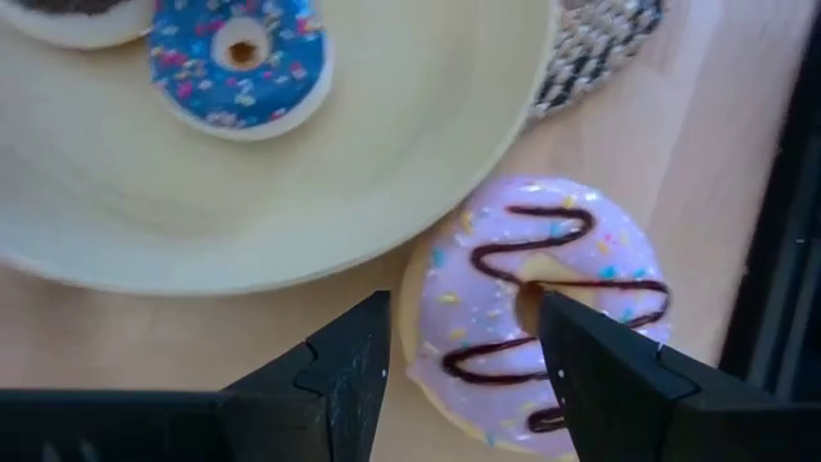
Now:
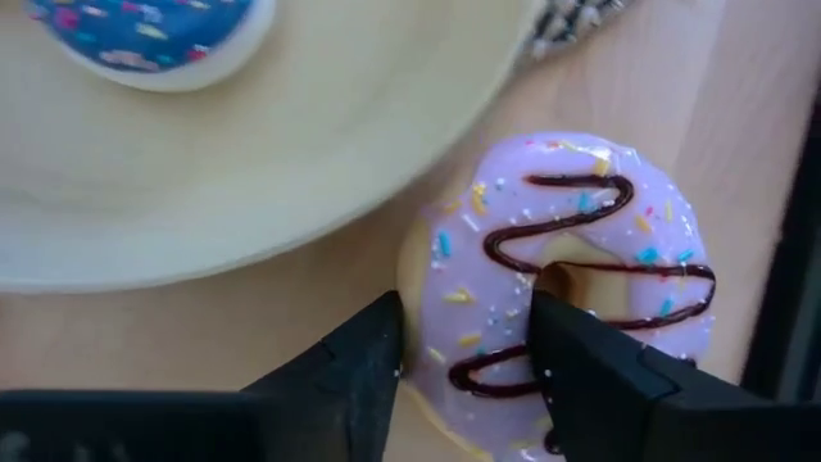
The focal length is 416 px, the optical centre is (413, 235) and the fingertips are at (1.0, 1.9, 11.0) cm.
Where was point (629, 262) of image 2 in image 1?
[594, 278]
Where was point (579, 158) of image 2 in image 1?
[550, 195]
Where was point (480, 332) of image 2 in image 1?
[466, 328]
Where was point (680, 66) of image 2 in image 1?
[655, 123]
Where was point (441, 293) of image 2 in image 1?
[436, 295]
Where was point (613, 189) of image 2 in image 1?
[578, 219]
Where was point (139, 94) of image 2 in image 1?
[224, 143]
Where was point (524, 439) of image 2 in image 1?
[511, 420]
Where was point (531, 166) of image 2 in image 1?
[512, 199]
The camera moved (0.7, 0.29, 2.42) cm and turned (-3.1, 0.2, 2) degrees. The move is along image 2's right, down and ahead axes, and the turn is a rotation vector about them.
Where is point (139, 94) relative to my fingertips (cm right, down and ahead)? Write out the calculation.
In image 1: (224, 143)
Lens distortion: small
With the camera's turn undone = (224, 143) rotated by (3.1, -0.2, -2) degrees = (216, 126)
Disparity in x = 216 - 139 = 77 px
Pixels from centre = 216 - 413 = -197 px
Depth = (focal length * move right - pixels from centre * move ahead) / disparity = (416 * 0.7 - (-197) * 2.42) / 77 = (291.2 - (-476.74)) / 77 = 767.94 / 77 = 10.0 cm
Right of the camera = (x - centre x) * depth / focal length = (139 - 413) * 10.0 / 416 = -6.6 cm
Down from the camera = (y - centre y) * depth / focal length = (94 - 235) * 10.0 / 416 = -3.4 cm
Offset = (right, down, depth) - fingertips = (-6.6, -3.4, 10.0) - (1.0, 1.9, 11.0) = (-7.6, -5.3, -1.0) cm
If I closed now, would that point be between the fingertips? no
